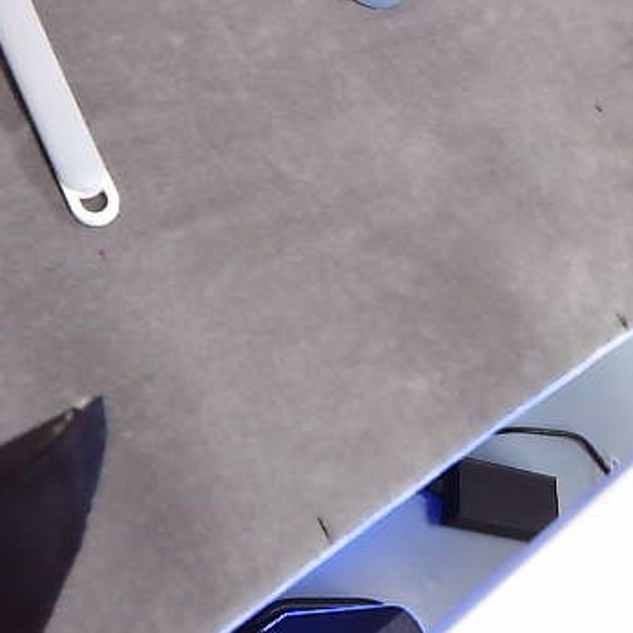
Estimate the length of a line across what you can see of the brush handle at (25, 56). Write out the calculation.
True span ≈ 1.8 cm
Opposite edges: (10, 63), (50, 46)
Span in the image = √((50 - 10)² + (63 - 46)²) = 43 px
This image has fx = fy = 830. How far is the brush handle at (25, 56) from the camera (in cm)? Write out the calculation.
Distance from the camera = focal length × true span / span in the image = 830 × 1.8 / 43 = 34.7 cm
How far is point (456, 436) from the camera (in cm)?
37.6
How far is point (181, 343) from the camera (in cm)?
33.6
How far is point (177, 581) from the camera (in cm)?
7.9
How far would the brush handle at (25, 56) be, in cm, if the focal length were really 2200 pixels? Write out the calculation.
Distance from the camera = focal length × true span / span in the image = 2200 × 1.8 / 43 = 92.1 cm
